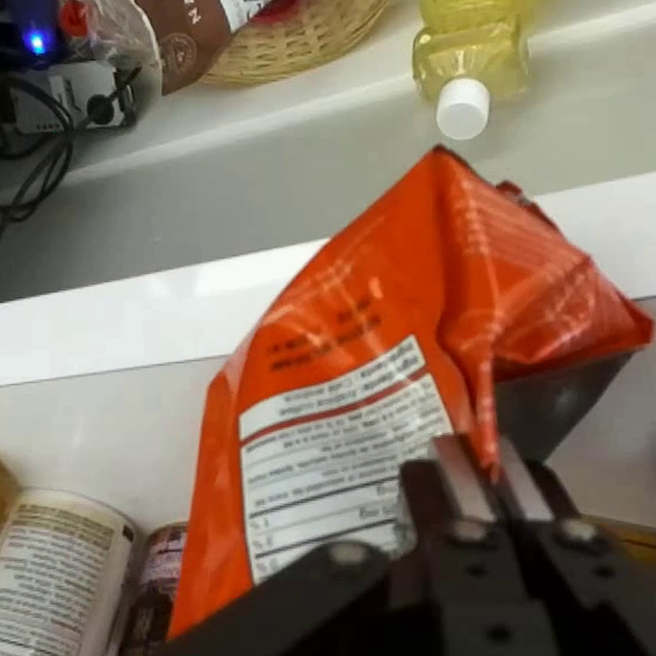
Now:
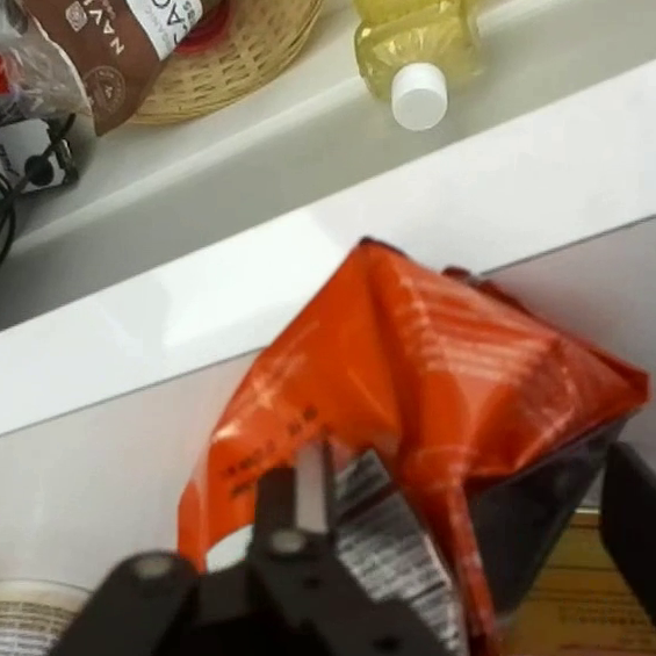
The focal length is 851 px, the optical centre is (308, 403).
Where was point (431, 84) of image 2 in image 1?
[475, 100]
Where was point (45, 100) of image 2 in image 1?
[119, 51]
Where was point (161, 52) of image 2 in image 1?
[234, 26]
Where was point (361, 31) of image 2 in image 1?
[421, 37]
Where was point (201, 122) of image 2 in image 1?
[259, 89]
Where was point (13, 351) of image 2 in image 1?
[89, 306]
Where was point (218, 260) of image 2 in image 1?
[270, 264]
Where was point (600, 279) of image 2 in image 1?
hidden
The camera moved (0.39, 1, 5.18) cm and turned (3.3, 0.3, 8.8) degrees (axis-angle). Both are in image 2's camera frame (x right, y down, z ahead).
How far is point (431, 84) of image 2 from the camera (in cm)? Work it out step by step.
In image 1: (475, 100)
Lens distortion: small
Corrected for the turn = (475, 100) rotated by (-3.3, -0.3, -8.8) degrees = (424, 133)
Disparity in y = 133 − 84 = 49 px
Pixels from centre = 133 − 403 = -270 px
Depth = (focal length × move down − pixels from centre × move ahead) ÷ disparity = (851 × 1 − (-270) × 5.18) ÷ 49 = (851 − (-1398.6)) ÷ 49 = 2249.6 ÷ 49 = 45.9 cm
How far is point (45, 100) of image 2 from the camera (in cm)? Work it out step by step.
In image 1: (119, 51)
Lens distortion: small
Corrected for the turn = (119, 51) rotated by (-3.3, -0.3, -8.8) degrees = (71, 139)
Disparity in y = 139 − 100 = 39 px
Pixels from centre = 139 − 403 = -264 px
Depth = (focal length × move down − pixels from centre × move ahead) ÷ disparity = (851 × 1 − (-264) × 5.18) ÷ 39 = (851 − (-1367.52)) ÷ 39 = 2218.52 ÷ 39 = 56.9 cm
